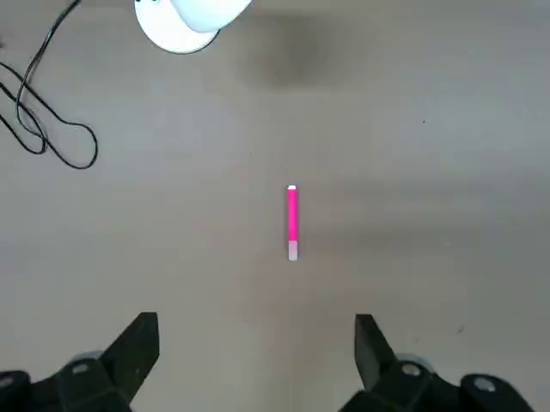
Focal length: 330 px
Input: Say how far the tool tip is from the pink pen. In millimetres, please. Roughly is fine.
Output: Estimated at 431 mm.
